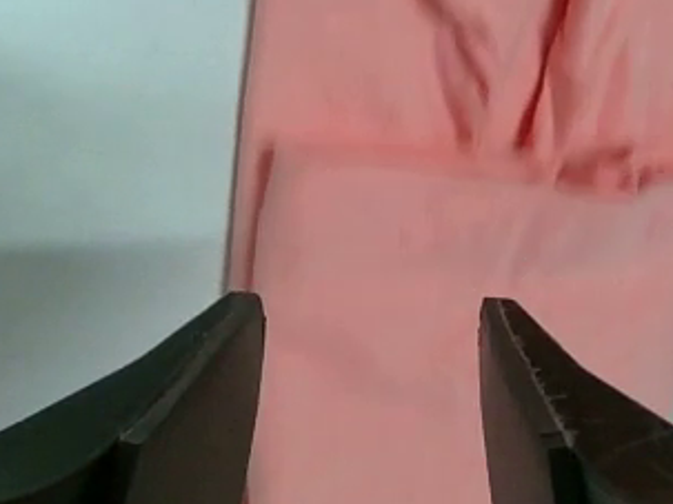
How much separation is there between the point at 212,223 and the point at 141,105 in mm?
39

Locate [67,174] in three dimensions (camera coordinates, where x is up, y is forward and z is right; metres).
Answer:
(0.019, 0.213, -0.064)

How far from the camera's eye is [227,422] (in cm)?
12.8

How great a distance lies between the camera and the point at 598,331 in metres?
0.366

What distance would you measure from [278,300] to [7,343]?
7.5 centimetres

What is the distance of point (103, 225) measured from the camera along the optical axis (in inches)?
8.79

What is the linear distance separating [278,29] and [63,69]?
0.192 ft

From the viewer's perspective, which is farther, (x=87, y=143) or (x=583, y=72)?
(x=583, y=72)

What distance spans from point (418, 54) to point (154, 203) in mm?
93

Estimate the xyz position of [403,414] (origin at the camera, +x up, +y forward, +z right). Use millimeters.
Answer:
(-57, 308, 24)

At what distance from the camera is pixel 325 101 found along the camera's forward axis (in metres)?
0.250

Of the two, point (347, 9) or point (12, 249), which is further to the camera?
point (347, 9)

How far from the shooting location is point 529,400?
97 mm

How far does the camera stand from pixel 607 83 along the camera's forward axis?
1.039 feet

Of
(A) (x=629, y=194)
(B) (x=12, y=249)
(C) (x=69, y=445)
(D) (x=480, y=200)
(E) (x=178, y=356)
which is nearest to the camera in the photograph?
(C) (x=69, y=445)

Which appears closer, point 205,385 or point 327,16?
point 205,385

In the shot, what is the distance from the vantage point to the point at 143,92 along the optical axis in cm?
21.7

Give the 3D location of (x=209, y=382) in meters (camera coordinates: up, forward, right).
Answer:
(-0.017, 0.117, -0.017)

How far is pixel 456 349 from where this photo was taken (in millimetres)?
314

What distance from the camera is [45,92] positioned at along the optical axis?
8.03 inches

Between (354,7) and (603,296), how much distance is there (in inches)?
7.06

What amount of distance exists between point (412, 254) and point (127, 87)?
0.364ft

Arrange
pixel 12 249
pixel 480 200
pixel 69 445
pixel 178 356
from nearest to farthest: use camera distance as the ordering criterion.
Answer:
1. pixel 69 445
2. pixel 178 356
3. pixel 12 249
4. pixel 480 200
